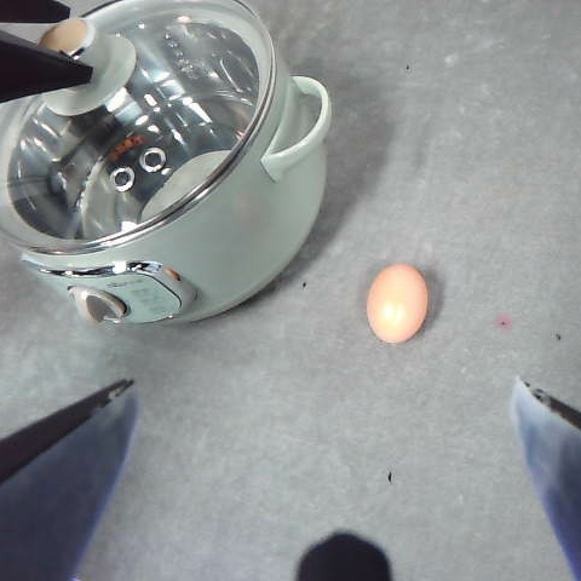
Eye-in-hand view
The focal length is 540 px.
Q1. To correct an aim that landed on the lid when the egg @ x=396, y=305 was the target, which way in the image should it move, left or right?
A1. right

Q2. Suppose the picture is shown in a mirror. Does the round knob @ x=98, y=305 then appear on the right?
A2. yes

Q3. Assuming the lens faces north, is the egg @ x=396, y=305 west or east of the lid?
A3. east

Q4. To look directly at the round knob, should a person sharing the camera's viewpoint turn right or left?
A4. left

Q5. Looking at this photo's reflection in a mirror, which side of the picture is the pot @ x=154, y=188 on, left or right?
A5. right

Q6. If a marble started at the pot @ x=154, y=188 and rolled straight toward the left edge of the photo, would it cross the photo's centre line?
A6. no

